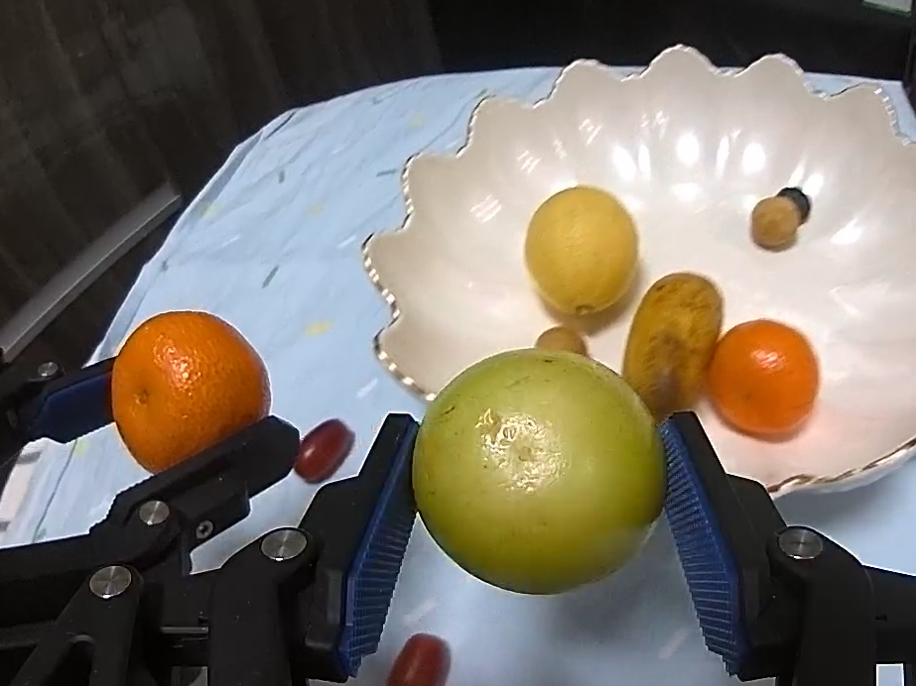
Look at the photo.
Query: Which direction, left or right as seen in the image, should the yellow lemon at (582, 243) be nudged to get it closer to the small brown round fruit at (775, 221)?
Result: right
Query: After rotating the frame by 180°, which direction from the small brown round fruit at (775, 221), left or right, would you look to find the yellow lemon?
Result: right
